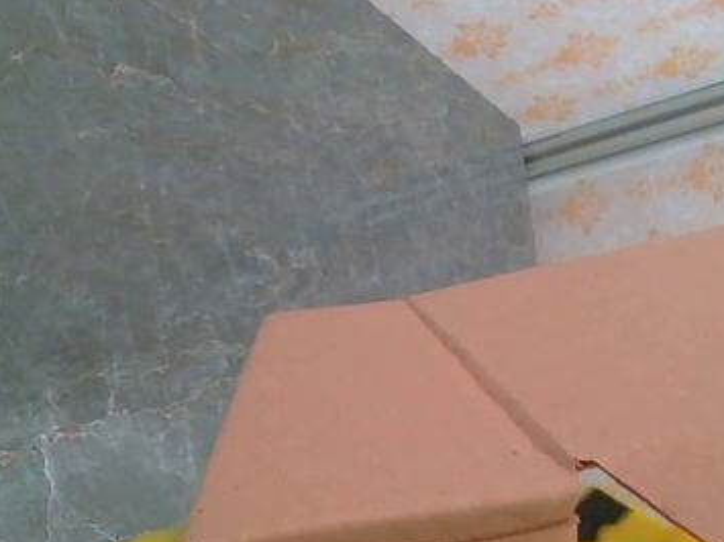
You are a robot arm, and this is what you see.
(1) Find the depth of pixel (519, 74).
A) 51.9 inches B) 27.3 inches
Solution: B
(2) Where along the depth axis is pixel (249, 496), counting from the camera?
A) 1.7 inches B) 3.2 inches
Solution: B
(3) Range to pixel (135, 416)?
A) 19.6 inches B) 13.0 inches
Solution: B
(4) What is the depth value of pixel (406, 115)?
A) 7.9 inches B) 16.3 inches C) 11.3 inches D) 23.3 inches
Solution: D
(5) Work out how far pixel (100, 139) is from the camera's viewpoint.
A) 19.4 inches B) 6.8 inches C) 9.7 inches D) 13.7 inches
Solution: D
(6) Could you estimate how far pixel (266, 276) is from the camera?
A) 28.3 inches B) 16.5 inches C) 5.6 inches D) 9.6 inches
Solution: B
